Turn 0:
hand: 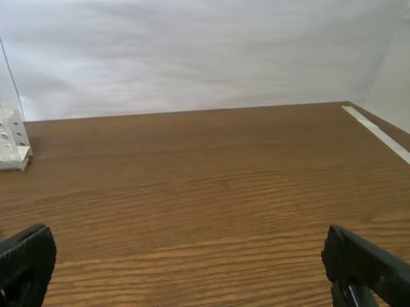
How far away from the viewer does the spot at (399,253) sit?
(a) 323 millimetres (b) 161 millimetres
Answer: a
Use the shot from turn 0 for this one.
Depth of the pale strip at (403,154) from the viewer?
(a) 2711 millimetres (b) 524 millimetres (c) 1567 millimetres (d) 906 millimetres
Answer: b
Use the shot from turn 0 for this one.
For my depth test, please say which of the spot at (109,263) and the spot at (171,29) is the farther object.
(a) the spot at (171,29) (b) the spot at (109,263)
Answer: a
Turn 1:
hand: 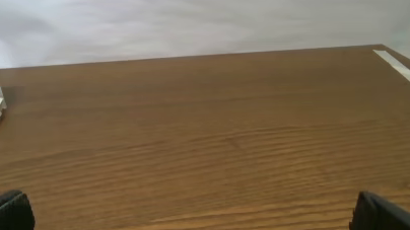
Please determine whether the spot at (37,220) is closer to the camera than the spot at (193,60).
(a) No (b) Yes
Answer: b
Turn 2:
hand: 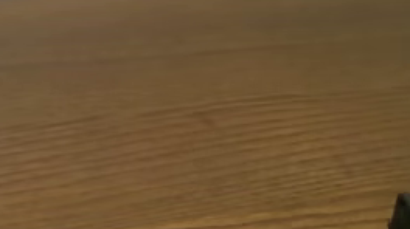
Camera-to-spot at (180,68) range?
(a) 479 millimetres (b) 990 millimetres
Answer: a
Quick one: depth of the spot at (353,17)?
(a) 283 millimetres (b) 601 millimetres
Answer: b
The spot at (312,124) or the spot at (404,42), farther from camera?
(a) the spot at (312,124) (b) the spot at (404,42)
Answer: b
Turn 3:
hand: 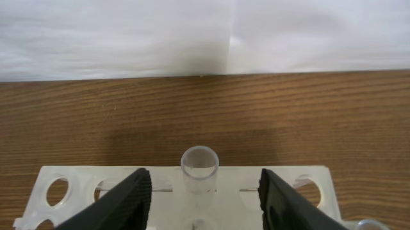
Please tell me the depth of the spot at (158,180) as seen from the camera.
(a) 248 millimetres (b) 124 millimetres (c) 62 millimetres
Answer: b
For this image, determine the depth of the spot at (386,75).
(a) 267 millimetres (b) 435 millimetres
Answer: a
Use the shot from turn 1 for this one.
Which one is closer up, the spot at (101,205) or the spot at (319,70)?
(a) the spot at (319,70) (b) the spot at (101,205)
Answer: b
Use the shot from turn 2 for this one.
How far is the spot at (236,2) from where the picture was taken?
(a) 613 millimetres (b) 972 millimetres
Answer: a
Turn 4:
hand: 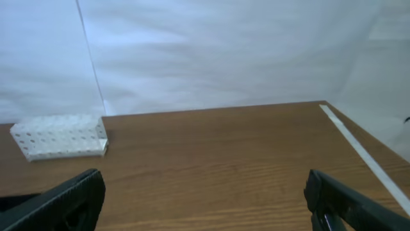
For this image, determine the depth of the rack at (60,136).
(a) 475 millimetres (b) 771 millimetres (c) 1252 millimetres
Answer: a
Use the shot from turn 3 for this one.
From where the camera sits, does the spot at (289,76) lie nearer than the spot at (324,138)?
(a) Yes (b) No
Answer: b
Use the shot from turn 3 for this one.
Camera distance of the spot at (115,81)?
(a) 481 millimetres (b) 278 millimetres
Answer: b
